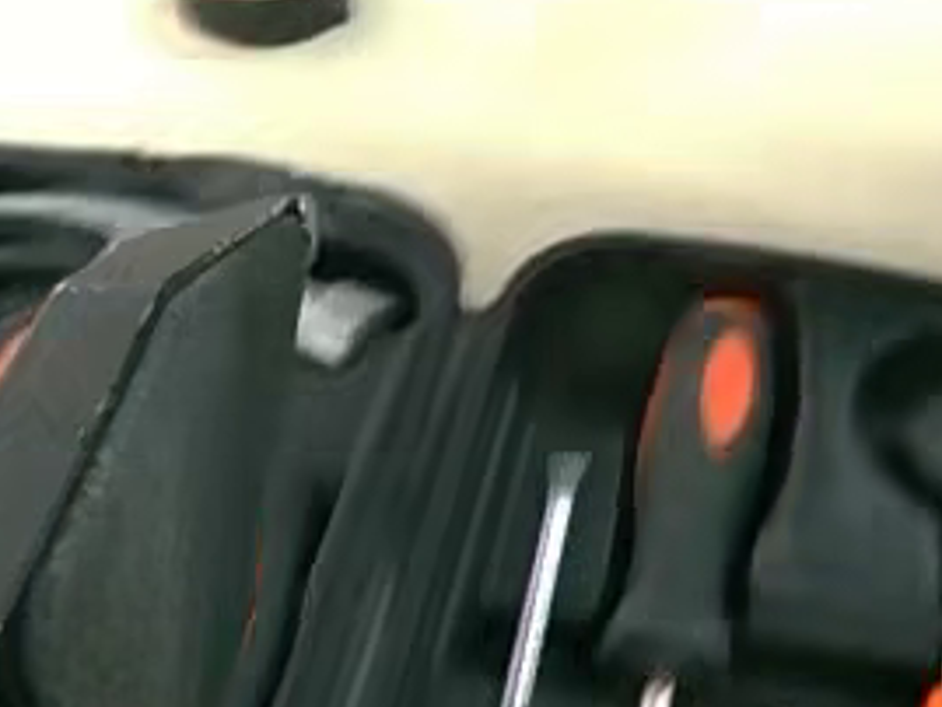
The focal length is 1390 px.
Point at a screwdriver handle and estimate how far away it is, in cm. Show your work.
Location: (705, 432)
Opposite edges: (636, 475), (757, 496)
Apparent span = √((757 − 636)² + (496 − 475)²) = 123 px
Physical span ≈ 2.3 cm
Distance = focal length × physical span / apparent span = 1390 × 2.3 / 123 = 26.0 cm
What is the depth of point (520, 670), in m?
0.234
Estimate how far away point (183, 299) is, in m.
0.078
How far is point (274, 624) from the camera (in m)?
0.229
